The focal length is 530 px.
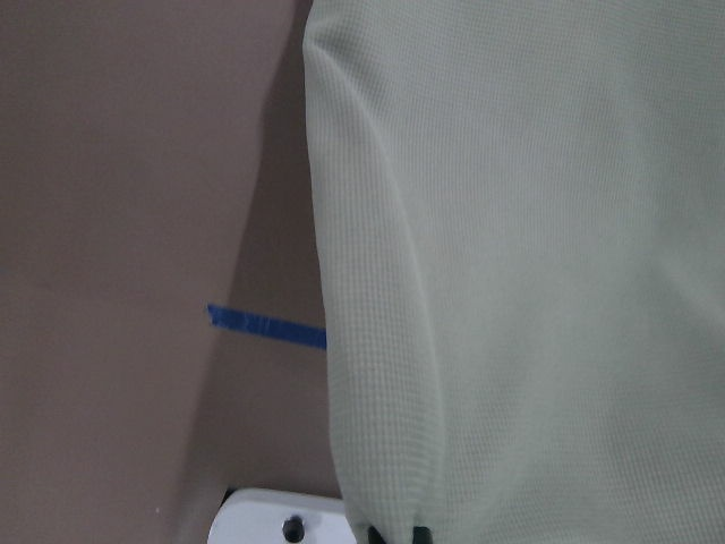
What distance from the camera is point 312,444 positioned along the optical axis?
276 millimetres

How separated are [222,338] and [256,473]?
0.07m

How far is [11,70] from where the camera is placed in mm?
242

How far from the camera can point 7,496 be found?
25.7cm

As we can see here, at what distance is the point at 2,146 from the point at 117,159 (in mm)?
51

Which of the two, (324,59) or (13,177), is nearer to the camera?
(324,59)

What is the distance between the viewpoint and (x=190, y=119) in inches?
10.03

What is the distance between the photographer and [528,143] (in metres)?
0.26

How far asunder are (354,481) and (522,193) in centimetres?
16.8

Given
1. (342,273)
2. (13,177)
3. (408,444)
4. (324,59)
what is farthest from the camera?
(13,177)

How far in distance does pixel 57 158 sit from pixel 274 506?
0.20 m

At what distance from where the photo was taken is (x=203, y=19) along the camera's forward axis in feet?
0.82

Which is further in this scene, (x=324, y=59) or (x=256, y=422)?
(x=256, y=422)

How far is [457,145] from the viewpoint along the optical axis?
248 mm

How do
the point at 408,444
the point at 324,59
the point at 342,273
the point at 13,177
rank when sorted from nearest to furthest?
the point at 408,444
the point at 342,273
the point at 324,59
the point at 13,177

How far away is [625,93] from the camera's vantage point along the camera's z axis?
0.27 meters

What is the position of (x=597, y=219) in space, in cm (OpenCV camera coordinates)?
(11.7, -2.8, 26.3)

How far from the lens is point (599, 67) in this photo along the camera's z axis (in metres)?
0.27

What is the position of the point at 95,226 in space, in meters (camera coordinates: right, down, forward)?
(-0.129, -0.024, 0.253)

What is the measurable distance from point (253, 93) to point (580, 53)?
16.4 cm

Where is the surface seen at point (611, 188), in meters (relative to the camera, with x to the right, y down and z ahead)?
(0.125, -0.044, 0.266)

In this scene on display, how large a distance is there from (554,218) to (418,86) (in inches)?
3.59

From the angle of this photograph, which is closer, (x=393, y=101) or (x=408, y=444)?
(x=408, y=444)
